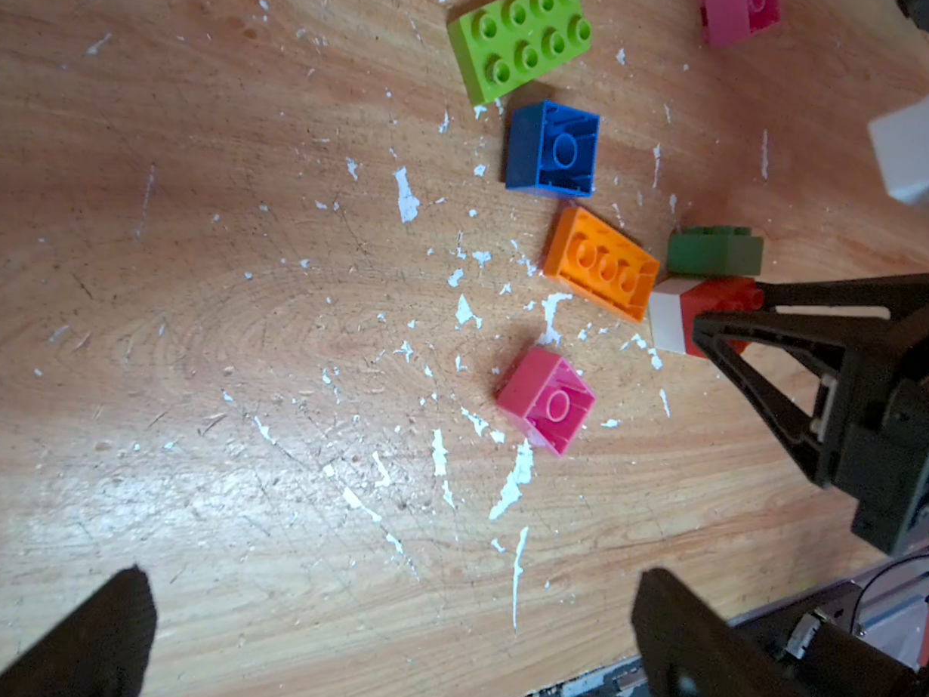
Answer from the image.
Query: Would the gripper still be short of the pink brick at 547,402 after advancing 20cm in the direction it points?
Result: No.
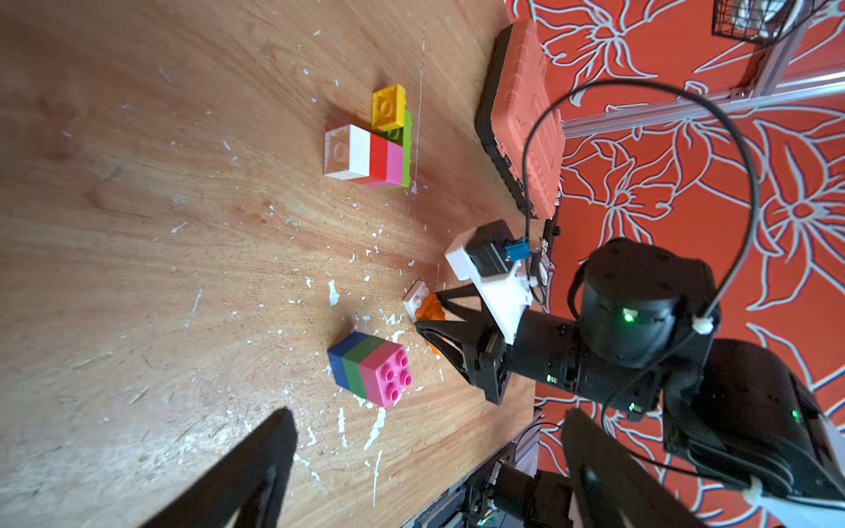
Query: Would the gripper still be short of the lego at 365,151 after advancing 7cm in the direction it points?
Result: Yes.
